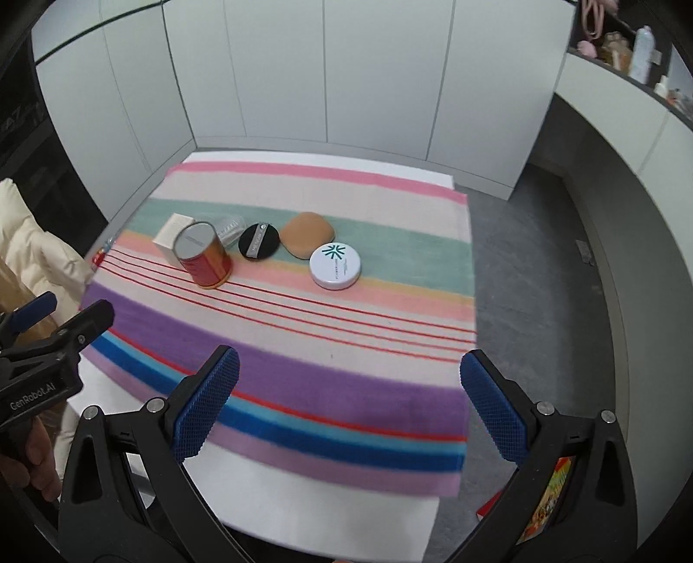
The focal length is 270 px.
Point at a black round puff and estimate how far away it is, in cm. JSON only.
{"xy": [259, 241], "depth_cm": 31.2}
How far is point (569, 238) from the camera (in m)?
0.98
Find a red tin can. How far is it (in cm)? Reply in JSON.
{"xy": [204, 256], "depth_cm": 25.3}
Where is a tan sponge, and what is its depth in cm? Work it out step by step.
Pixel: (306, 235)
Edge pixels: (286, 249), (326, 219)
Apparent size = √((326 − 286)² + (249 − 219)²) = 50 px
Physical size ≈ 6.2 cm
Distance from the camera = focal length × physical size ÷ apparent size = 270 × 6.2 ÷ 50 = 33.5 cm
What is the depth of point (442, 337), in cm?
26.3
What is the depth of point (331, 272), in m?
0.29
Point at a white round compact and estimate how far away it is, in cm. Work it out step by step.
Pixel: (335, 265)
Edge pixels: (309, 266), (361, 266)
Apparent size = 361 − 309 = 52 px
Physical size ≈ 5.7 cm
Distance from the camera = focal length × physical size ÷ apparent size = 270 × 5.7 ÷ 52 = 29.6 cm
